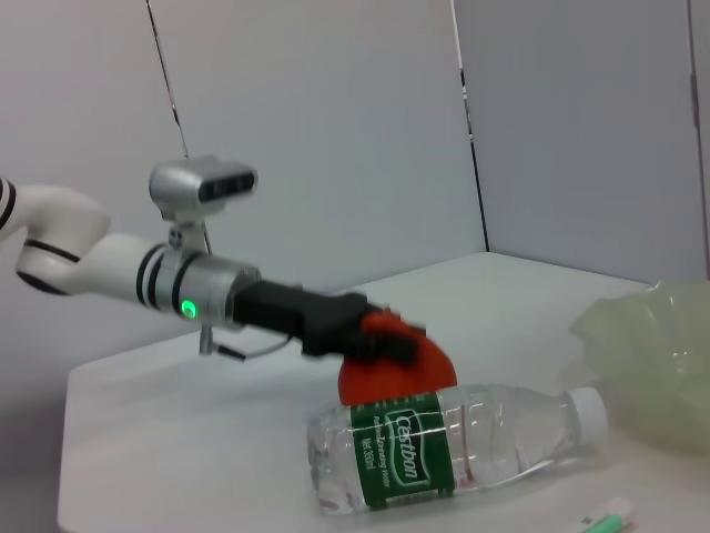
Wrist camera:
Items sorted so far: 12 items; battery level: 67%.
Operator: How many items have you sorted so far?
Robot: I have sorted 12 items so far.
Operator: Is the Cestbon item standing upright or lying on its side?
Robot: Lying on its side
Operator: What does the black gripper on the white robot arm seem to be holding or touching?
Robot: A rounded red object
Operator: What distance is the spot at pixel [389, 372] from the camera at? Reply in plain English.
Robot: Depth: 48.6 cm.
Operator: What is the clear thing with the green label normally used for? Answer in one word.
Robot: Drinking
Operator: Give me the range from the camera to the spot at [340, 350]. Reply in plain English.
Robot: I'd say 49.7 cm.
